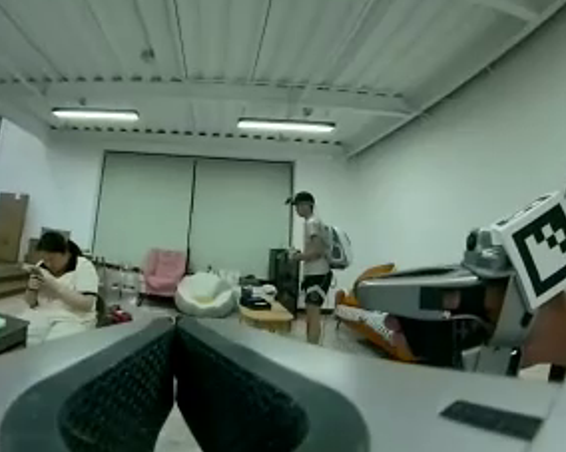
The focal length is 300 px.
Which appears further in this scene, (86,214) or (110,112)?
(86,214)

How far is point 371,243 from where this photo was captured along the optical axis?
5035mm

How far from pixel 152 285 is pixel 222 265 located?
1.217 metres

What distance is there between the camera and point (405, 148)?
4214 mm

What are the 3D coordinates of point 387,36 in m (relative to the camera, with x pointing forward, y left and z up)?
(2.407, -1.008, 1.562)

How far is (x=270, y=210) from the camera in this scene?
5210 mm

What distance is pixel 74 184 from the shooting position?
13.606 ft

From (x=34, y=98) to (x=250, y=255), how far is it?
13.691 ft

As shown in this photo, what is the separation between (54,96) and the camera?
9.140ft

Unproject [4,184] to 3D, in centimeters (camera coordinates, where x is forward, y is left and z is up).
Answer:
(377.2, 480.3, 57.0)

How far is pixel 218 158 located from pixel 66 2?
137.37 inches

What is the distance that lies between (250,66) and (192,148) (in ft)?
7.621

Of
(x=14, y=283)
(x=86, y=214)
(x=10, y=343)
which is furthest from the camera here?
(x=86, y=214)

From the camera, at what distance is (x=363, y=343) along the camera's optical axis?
3.864 metres

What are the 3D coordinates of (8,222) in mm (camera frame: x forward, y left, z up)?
(3738, 4541, -129)

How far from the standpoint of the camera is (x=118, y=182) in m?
4.489

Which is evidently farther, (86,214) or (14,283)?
(86,214)

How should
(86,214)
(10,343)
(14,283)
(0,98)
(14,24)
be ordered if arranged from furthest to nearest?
(86,214) > (14,283) > (0,98) > (14,24) > (10,343)

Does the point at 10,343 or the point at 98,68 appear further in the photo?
the point at 98,68

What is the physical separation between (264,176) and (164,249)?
2.079 m

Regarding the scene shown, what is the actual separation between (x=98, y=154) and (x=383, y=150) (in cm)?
458.6

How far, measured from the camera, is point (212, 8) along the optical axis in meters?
1.912

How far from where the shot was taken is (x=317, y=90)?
3.360 m
